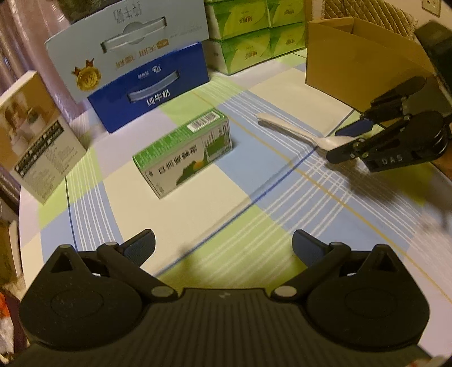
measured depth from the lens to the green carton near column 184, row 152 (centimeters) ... 22
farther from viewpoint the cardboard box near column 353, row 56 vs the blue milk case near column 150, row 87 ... blue milk case
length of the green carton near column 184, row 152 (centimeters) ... 11
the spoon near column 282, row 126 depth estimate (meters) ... 0.28
